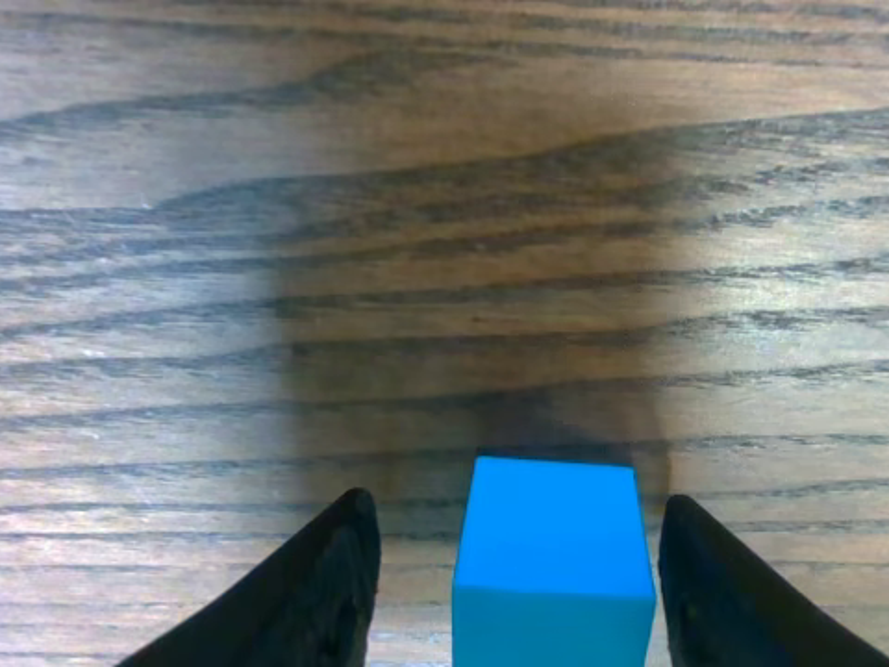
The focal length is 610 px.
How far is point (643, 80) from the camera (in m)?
0.07
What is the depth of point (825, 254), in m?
0.08
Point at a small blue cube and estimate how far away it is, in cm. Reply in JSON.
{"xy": [552, 584], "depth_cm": 7.5}
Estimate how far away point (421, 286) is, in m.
0.09
